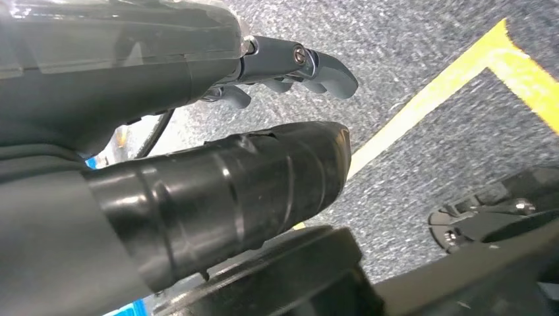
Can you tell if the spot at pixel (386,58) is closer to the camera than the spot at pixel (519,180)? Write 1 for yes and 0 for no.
0

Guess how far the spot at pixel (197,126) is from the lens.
~55.6 cm

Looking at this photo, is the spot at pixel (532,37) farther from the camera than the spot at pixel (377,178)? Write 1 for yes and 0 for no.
0

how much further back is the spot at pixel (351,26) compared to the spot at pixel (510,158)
~7.7 cm

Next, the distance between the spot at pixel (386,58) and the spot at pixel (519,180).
~16.4 cm

